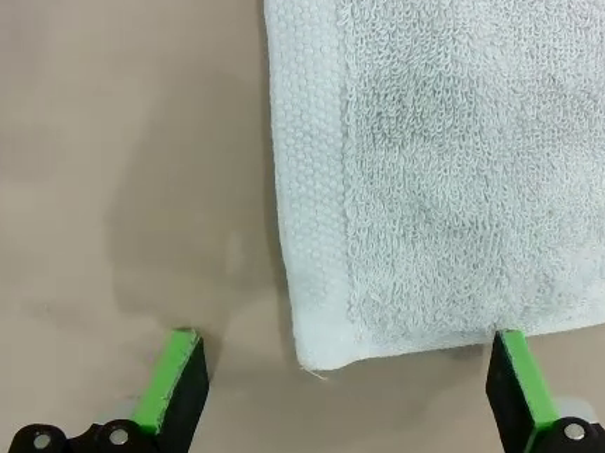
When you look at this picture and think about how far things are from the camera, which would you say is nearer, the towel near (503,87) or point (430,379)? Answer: the towel near (503,87)
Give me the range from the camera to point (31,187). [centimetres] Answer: 12.7 centimetres
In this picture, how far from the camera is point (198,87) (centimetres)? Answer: 11.9 centimetres
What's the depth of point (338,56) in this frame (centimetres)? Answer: 11.7 centimetres
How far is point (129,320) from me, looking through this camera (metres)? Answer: 0.142 metres
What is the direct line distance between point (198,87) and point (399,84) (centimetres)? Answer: 4.9 centimetres
